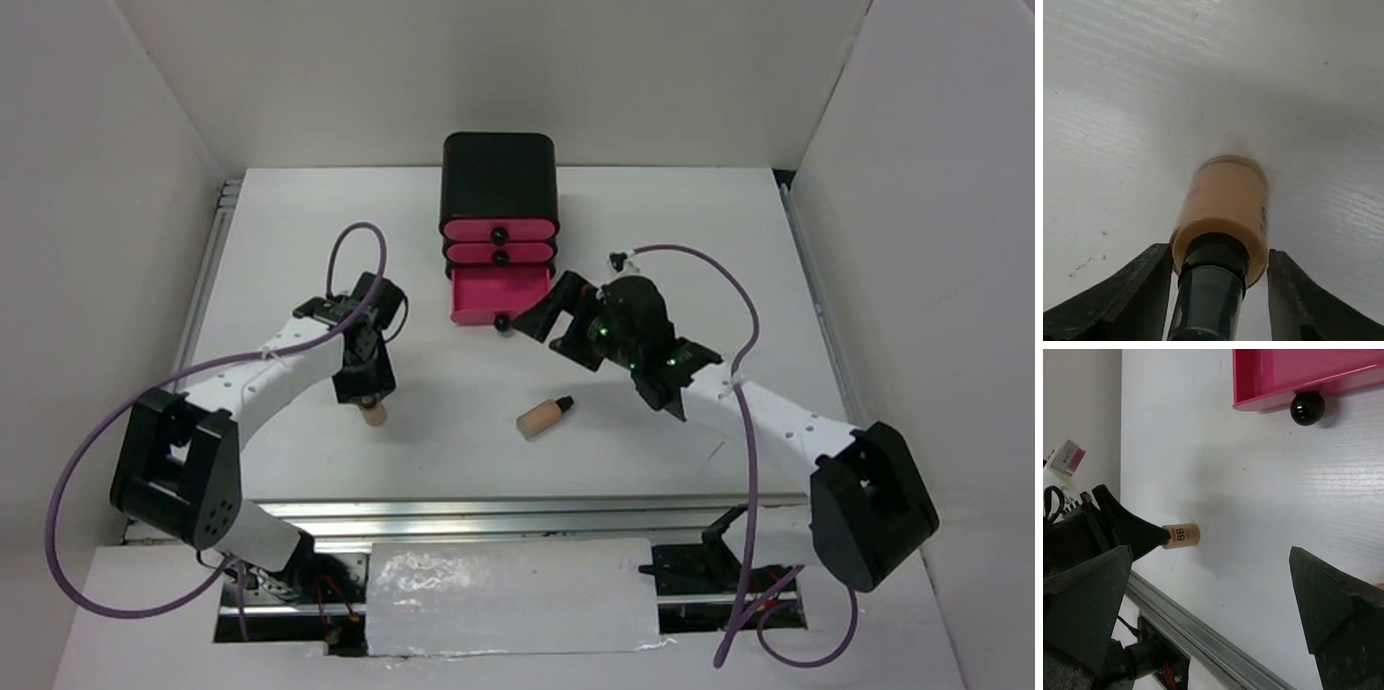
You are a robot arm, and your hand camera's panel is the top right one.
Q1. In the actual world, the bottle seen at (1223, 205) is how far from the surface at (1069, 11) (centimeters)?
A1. 9.7 cm

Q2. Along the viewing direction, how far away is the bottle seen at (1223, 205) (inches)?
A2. 6.0 in

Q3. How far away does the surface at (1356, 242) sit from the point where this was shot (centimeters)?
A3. 20.2 cm

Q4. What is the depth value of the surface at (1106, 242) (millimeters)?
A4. 220 mm

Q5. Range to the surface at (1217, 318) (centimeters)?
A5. 11.6 cm

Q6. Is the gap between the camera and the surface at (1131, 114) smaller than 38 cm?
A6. Yes

